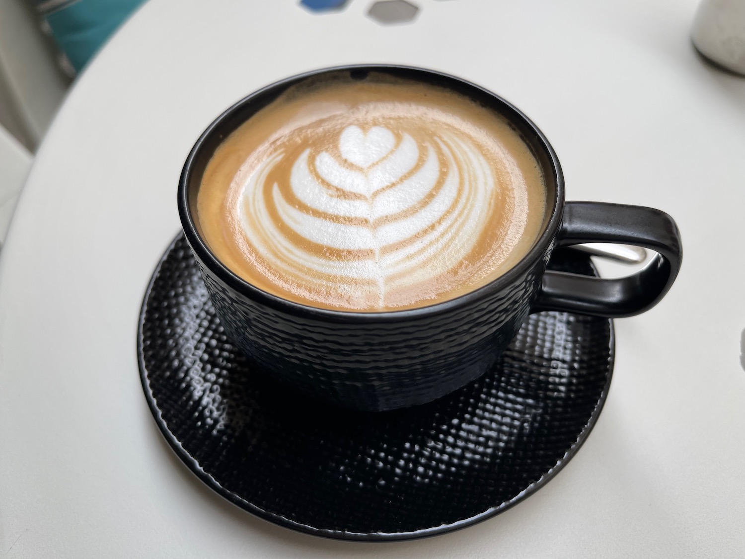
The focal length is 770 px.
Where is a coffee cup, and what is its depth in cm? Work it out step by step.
Location: (390, 240)
Endpoints: (178, 206), (677, 262)
Size in pixels = √((677 - 178)² + (262 - 206)²) = 502 px
True size ≈ 13.5 cm
Depth = focal length × true size / size in pixels = 770 × 13.5 / 502 = 20.7 cm
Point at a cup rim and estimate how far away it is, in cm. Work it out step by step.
Location: (357, 314)
Endpoints: (181, 215), (562, 200)
Size in pixels = √((562 - 181)² + (215 - 200)²) = 381 px
True size ≈ 9.1 cm
Depth = focal length × true size / size in pixels = 770 × 9.1 / 381 = 18.4 cm
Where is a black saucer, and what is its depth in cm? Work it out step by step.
Location: (368, 448)
Endpoints: (148, 403), (588, 433)
Size in pixels = √((588 - 148)² + (433 - 403)²) = 441 px
True size ≈ 12.1 cm
Depth = focal length × true size / size in pixels = 770 × 12.1 / 441 = 21.1 cm
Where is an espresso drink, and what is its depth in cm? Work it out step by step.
Location: (370, 195)
Endpoints: (197, 198), (543, 192)
Size in pixels = √((543 - 197)² + (198 - 192)²) = 346 px
True size ≈ 9.7 cm
Depth = focal length × true size / size in pixels = 770 × 9.7 / 346 = 21.6 cm
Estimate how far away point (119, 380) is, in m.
0.232
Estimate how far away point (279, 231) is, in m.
0.211
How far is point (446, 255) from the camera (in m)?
0.203
